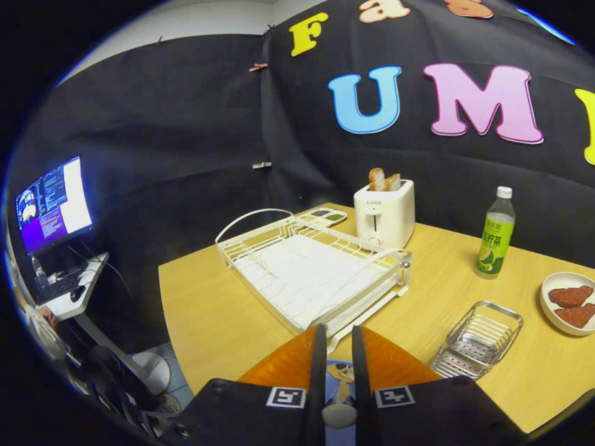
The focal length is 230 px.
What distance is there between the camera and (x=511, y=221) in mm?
272

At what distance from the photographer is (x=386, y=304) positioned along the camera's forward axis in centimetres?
35.7

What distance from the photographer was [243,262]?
586 mm

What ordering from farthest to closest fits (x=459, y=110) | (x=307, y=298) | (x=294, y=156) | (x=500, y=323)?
1. (x=294, y=156)
2. (x=459, y=110)
3. (x=307, y=298)
4. (x=500, y=323)

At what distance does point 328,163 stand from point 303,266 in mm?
602

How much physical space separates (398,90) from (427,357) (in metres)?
0.811

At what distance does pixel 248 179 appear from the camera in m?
1.145

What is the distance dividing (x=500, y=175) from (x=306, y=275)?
607mm

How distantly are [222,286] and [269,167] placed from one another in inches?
33.64

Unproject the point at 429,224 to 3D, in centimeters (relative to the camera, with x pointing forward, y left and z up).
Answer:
(67.7, -43.5, -0.2)

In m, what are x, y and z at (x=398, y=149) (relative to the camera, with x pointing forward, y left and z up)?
(0.670, -0.319, 0.288)

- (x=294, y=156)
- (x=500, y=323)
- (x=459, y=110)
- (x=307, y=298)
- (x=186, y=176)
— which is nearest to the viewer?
(x=500, y=323)

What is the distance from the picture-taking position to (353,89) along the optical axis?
701 millimetres

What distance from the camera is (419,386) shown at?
0.167 feet

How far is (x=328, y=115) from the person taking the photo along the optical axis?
0.839m

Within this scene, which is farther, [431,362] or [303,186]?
[303,186]

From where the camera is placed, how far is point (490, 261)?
315 mm

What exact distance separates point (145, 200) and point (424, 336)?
1106 mm

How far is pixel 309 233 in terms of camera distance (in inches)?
26.89

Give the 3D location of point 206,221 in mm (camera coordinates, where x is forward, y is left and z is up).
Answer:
(1060, 445, 15)

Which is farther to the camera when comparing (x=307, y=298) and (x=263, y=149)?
(x=263, y=149)

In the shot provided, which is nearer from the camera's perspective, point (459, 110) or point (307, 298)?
point (307, 298)

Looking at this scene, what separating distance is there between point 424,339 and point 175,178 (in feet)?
3.575
